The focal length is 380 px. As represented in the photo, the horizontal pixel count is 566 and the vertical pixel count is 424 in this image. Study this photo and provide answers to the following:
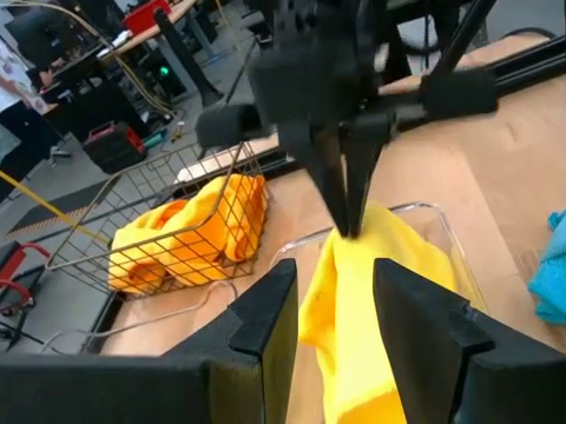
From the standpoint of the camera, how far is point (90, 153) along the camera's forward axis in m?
3.771

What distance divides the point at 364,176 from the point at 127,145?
12.504ft

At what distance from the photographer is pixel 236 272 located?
0.531m

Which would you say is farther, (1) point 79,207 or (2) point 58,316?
(1) point 79,207

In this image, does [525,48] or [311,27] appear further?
[525,48]

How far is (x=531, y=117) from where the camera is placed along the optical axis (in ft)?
1.564

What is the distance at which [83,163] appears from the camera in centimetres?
470.4

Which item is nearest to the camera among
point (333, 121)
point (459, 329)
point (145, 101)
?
point (459, 329)

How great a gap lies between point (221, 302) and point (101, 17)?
476.2cm

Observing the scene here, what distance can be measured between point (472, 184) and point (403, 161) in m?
0.112

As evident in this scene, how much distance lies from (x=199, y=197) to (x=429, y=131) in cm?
34.9

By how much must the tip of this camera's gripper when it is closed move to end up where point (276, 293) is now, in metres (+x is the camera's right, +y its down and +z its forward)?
(-0.016, -0.003, -0.027)

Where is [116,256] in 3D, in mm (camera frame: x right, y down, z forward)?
(-243, 65, 567)

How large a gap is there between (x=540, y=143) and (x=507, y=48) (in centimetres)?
25.3

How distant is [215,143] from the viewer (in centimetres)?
26.2

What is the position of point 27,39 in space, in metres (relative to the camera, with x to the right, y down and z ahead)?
(-2.395, -1.623, 3.685)

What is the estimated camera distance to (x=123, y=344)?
0.533m

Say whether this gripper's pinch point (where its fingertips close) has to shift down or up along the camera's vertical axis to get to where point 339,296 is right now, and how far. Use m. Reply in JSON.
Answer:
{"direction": "down", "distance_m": 0.040}

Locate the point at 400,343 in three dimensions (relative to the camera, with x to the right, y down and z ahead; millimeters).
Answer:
(26, 29, 83)

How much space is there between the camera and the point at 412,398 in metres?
0.079

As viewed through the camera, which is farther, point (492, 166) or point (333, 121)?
point (492, 166)

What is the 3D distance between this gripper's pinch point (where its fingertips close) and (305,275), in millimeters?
360

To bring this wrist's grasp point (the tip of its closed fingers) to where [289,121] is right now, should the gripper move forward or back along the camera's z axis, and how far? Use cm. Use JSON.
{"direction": "forward", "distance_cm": 8.8}

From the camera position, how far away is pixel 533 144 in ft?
1.449

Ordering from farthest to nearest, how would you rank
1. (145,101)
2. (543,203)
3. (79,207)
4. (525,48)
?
1. (145,101)
2. (79,207)
3. (525,48)
4. (543,203)

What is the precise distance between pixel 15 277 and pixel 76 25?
260.8 centimetres

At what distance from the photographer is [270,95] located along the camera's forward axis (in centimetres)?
19.1
